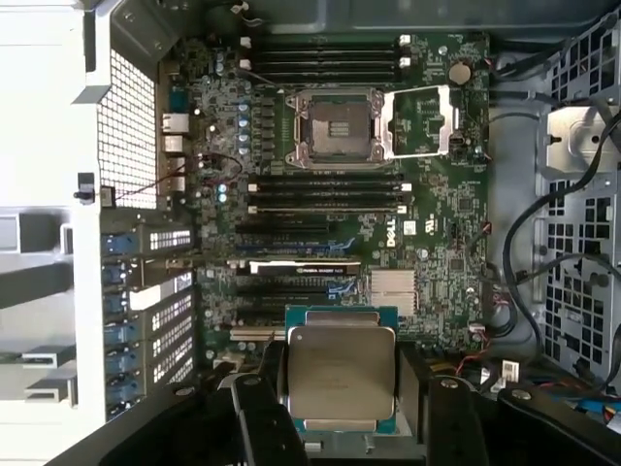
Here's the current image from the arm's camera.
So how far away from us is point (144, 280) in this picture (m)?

About 0.27 metres from the camera.

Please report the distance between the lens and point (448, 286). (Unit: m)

0.37 metres from the camera.

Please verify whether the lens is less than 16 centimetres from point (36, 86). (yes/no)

no

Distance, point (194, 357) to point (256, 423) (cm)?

31 centimetres

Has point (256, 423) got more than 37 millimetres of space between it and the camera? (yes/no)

yes

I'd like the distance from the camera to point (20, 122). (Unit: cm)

Depth: 40 centimetres.

